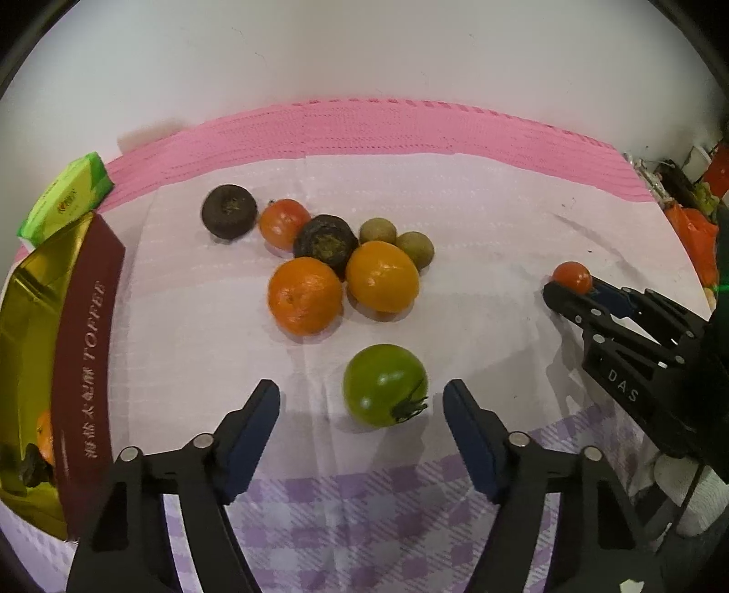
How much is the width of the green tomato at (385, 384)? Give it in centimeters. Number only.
3.6
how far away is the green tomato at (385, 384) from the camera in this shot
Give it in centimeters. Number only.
10.8
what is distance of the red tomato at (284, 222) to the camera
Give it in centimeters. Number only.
15.5
